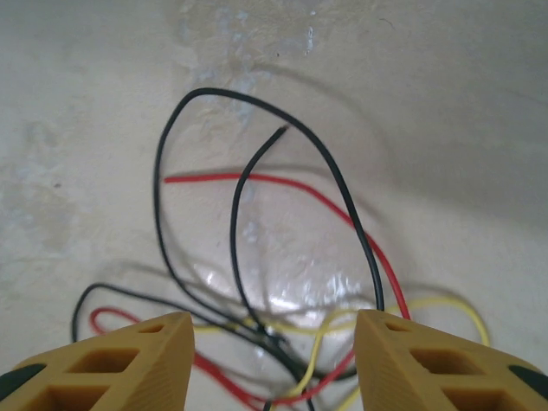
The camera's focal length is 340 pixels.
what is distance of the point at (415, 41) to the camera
142mm
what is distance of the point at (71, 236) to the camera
225mm
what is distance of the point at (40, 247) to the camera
237mm
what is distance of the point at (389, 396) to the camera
69mm
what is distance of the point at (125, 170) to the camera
202mm
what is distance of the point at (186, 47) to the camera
179mm
